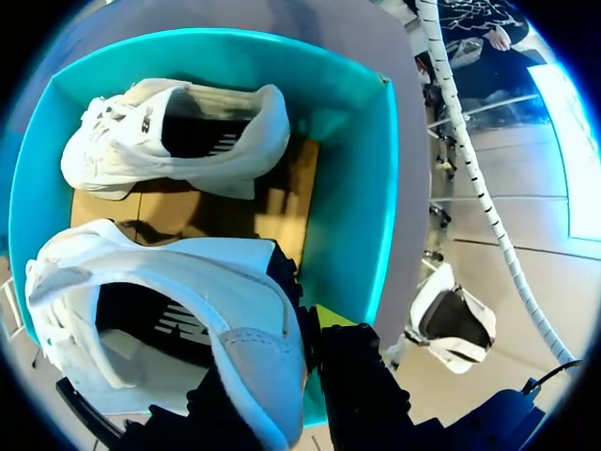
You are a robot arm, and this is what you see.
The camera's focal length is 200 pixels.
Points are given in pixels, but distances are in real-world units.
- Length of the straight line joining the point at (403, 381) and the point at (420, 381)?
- I get 19.2 centimetres.
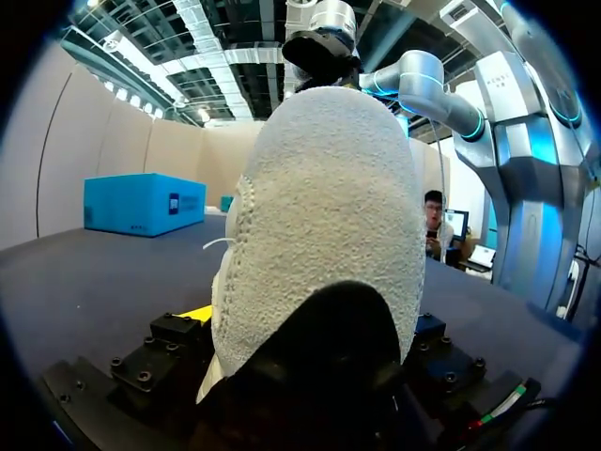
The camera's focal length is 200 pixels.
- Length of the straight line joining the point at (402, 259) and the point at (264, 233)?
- I get 4.9 centimetres.
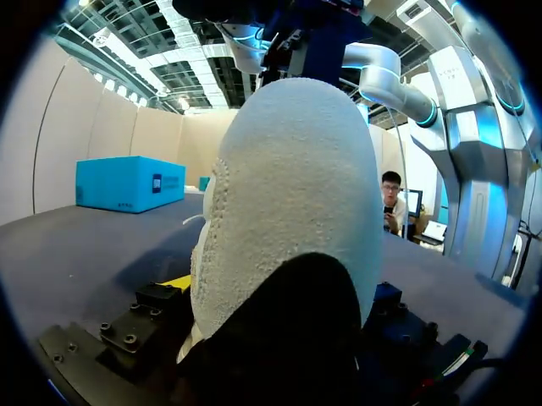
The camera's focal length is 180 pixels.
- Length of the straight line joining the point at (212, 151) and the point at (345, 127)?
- I get 264.3 centimetres.
